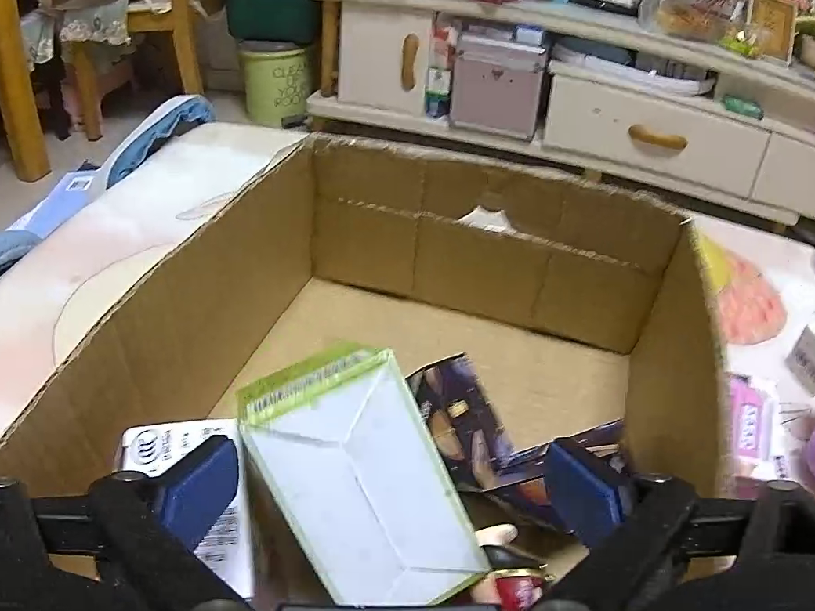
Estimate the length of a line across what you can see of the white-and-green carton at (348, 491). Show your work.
Real size ≈ 4.1 cm
Opposite edges: (286, 521), (437, 451)
Size in the image = sqrt((437 - 286)^2 + (521 - 451)^2) = 166 px
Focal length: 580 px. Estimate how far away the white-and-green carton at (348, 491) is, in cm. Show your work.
Depth = focal length * real size / size in the image = 580 * 4.1 / 166 = 14.3 cm
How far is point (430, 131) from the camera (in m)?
1.38
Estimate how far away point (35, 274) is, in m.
0.36
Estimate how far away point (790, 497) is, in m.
0.08
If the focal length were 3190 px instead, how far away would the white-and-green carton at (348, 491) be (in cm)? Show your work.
Depth = focal length * real size / size in the image = 3190 * 4.1 / 166 = 78.8 cm
